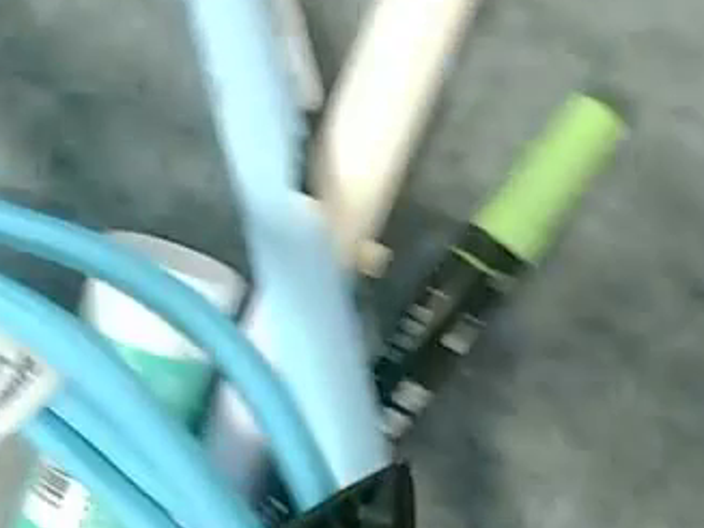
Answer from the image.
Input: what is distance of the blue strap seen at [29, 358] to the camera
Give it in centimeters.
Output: approximately 14.1 centimeters
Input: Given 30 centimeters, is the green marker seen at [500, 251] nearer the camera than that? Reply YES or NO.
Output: YES
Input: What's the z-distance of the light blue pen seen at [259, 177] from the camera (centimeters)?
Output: approximately 14.1 centimeters
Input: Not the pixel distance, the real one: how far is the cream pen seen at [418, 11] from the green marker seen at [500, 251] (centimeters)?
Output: approximately 3.6 centimeters
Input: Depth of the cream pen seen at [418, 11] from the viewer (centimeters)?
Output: approximately 14.4 centimeters
